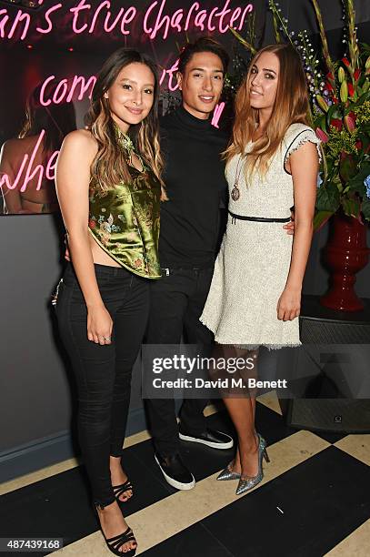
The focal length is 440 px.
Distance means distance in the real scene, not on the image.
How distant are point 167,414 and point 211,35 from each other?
74.2 inches

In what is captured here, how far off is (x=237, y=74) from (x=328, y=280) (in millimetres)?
1395

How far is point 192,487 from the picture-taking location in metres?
2.01

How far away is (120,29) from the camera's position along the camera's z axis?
191 centimetres

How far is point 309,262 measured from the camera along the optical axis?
116 inches

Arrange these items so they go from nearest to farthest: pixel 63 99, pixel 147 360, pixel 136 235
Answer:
pixel 136 235 < pixel 63 99 < pixel 147 360

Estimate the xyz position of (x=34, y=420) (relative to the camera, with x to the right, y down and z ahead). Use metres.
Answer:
(-0.72, 0.67, 2.08)

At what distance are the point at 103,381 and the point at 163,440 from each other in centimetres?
70

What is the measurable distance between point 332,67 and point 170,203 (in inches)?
41.8

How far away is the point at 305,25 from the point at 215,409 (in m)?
2.36

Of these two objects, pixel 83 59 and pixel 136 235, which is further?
pixel 83 59

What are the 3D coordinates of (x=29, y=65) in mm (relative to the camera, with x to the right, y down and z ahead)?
(-607, -833, 1709)

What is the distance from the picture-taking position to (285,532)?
1778 millimetres

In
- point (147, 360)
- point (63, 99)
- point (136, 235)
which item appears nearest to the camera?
point (136, 235)

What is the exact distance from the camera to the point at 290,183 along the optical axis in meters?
1.63

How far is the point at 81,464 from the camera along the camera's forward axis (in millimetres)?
2154

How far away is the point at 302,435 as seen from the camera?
2.43 meters

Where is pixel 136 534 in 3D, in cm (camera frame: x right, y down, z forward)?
(-19, 103, 175)

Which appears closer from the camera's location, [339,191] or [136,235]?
[136,235]

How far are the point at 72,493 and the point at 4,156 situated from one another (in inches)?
58.1

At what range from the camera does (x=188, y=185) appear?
1.78 metres

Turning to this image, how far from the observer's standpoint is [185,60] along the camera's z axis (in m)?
1.78
